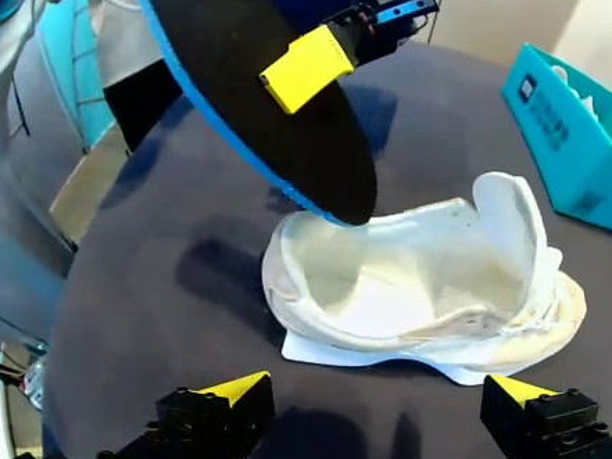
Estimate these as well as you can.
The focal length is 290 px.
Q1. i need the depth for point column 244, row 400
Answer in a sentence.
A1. The depth of point column 244, row 400 is 8.0 centimeters.

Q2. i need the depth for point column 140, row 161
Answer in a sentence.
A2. The depth of point column 140, row 161 is 39.2 centimeters.

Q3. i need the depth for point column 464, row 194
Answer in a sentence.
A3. The depth of point column 464, row 194 is 31.6 centimeters.

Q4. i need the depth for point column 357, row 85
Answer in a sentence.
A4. The depth of point column 357, row 85 is 47.1 centimeters.

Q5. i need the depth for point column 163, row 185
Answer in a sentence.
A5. The depth of point column 163, row 185 is 35.5 centimeters.

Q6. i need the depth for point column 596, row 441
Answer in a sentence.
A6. The depth of point column 596, row 441 is 2.9 centimeters.

